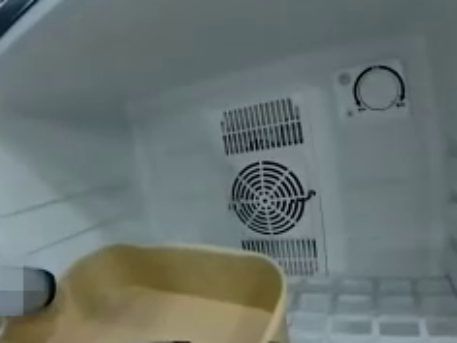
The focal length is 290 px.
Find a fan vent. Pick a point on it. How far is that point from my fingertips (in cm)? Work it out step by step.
Where the fingertips would meet: at (208, 341), depth ≈ 10.7 cm
Fan vent: at (268, 192), depth ≈ 30.2 cm
Ahead = object depth - fingertip depth = 30.2 - 10.7 = 19.5 cm
Right of the fingertips ≈ 5.0 cm
Down from the fingertips ≈ -6.5 cm
Total distance = √(ahead² + right² + down²) = √(19.5² + 5.0² + (-6.5)²) = 21.2 cm
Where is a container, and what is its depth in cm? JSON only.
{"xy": [157, 299], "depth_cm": 17.9}
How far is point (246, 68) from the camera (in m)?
0.279
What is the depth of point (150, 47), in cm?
19.2
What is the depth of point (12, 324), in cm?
14.4
